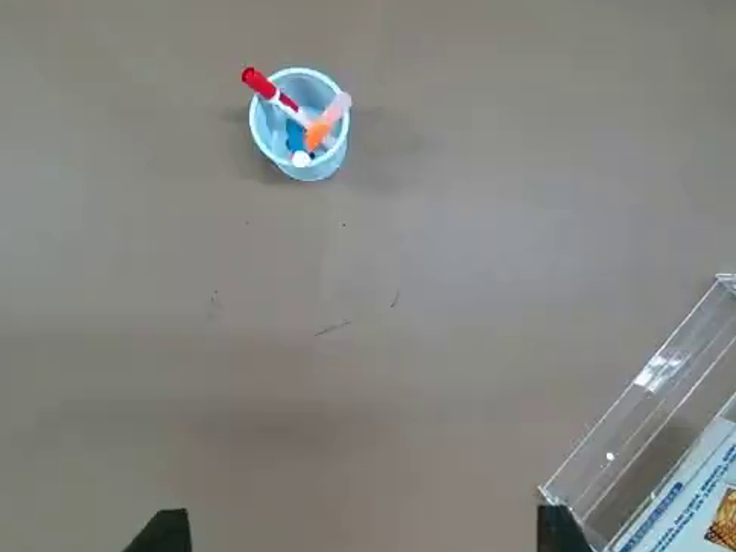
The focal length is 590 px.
The camera is separated from the spot at (523, 513) by 25 in.
Along the camera's viewing axis, the spot at (288, 408) is 25 in out.
Measured in 3D, the distance from the spot at (648, 206) to the spot at (239, 402) is 19 in.
